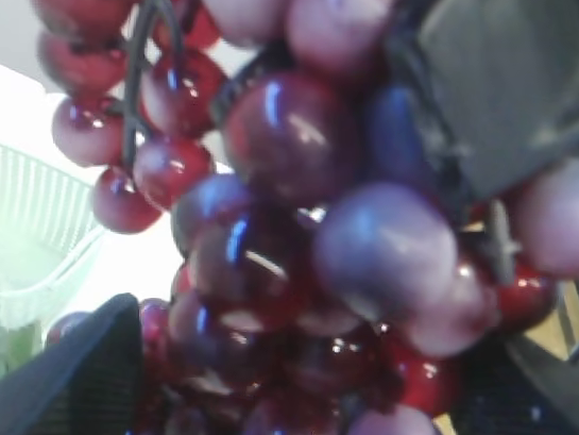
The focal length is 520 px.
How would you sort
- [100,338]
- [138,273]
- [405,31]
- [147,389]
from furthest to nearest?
[138,273], [147,389], [100,338], [405,31]

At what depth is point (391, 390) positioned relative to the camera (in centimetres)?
9.8

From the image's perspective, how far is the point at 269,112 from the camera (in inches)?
2.50

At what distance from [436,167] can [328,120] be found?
0.01 meters

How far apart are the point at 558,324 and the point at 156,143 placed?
2197mm

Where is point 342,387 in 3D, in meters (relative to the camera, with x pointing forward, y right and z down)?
(0.094, 0.009, 0.030)

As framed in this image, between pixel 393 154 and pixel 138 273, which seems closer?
pixel 393 154

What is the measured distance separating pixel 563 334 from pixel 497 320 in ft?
7.06

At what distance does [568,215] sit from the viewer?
0.07 meters

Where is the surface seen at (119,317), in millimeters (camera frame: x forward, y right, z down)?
(104, -34, 20)

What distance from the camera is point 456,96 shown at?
0.181 ft

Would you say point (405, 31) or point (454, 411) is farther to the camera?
point (454, 411)

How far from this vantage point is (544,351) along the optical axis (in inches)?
3.65

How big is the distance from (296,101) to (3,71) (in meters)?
0.83

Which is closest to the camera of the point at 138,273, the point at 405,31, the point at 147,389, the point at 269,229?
the point at 405,31

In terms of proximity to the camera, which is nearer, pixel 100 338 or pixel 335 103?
pixel 335 103

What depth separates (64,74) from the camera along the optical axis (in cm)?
10.3

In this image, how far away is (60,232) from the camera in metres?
0.51

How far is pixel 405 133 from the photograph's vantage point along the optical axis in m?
0.06

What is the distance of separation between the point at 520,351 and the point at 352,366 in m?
0.03

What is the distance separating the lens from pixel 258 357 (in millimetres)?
89

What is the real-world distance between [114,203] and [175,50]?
0.123ft

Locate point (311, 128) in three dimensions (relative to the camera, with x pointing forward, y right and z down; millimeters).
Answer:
(63, 3, -11)
